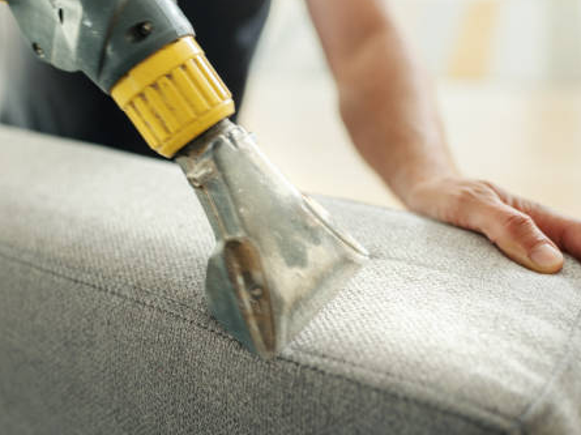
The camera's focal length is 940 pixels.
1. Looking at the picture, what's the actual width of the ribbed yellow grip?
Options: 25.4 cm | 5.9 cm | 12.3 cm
5.9 cm
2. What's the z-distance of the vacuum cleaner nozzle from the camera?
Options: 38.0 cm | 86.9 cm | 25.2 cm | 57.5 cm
57.5 cm
